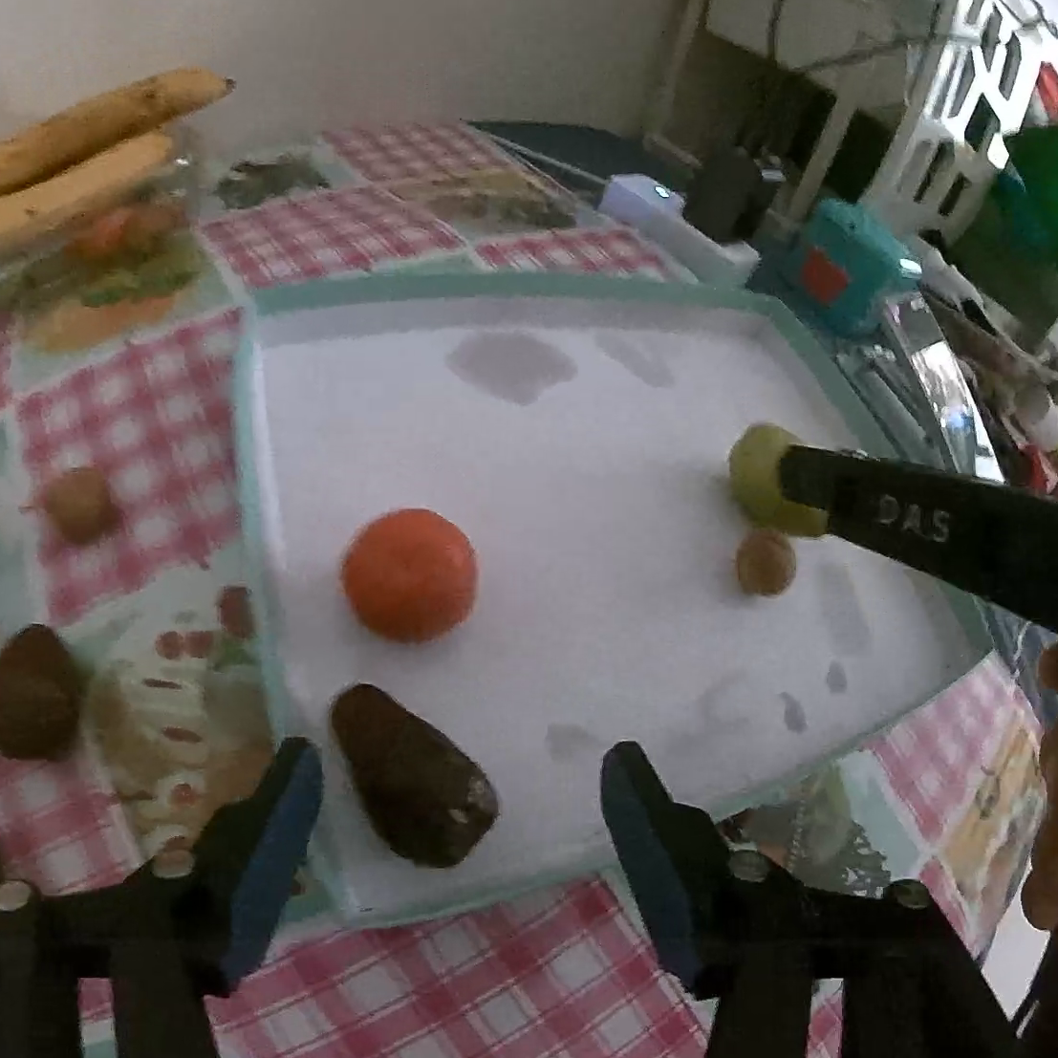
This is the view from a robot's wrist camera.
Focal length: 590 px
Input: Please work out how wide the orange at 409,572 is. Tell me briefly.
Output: The orange at 409,572 is roughly 3.8 cm across.
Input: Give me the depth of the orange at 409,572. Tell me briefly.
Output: The depth of the orange at 409,572 is 16.0 cm.
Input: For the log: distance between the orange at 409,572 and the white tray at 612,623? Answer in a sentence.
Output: Measured point to point, the orange at 409,572 and the white tray at 612,623 are 7.7 cm apart.
